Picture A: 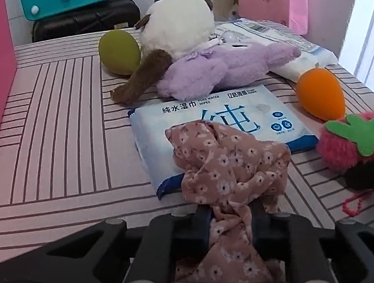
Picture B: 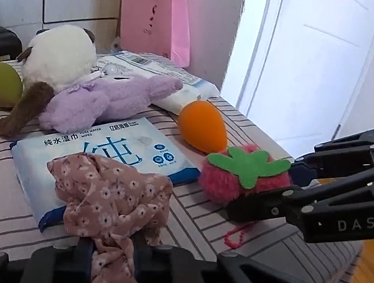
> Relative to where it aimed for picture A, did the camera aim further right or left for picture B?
right
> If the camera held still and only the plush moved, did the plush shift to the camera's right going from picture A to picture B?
no
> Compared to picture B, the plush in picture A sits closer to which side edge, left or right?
right
